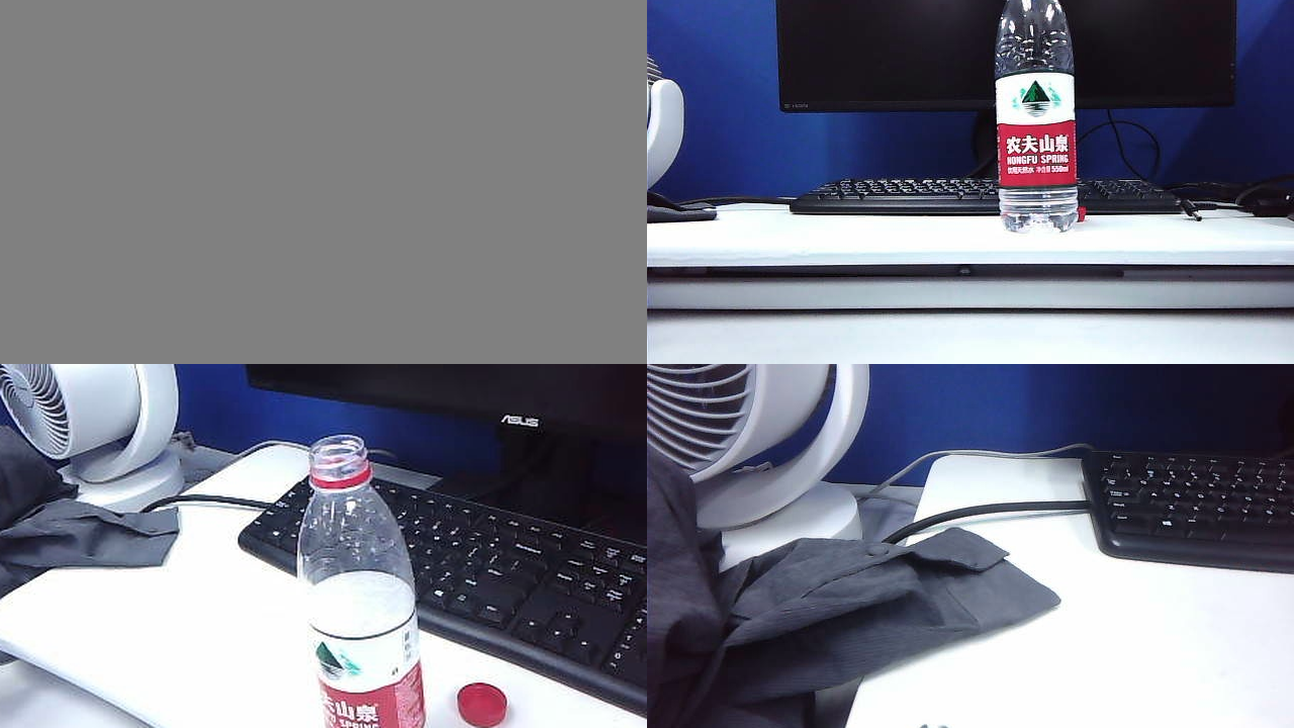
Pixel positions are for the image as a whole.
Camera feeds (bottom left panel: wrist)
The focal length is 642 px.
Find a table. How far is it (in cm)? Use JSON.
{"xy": [163, 653], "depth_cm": 55.0}
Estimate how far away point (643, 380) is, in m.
0.444
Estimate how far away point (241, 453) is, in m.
0.984
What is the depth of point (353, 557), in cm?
32.6
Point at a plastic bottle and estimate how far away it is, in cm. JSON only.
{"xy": [360, 619], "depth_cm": 33.8}
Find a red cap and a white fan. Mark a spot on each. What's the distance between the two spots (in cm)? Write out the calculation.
Red cap: at (482, 703), depth ≈ 44.3 cm
White fan: at (85, 378), depth ≈ 73.3 cm
Offset across the image ≈ 45.7 cm
Depth offset = 73.3 - 44.3 = 29.0 cm
Distance = sqrt(offset across the image^2 + depth offset^2) = sqrt(45.7^2 + 29.0^2) = 54.1 cm
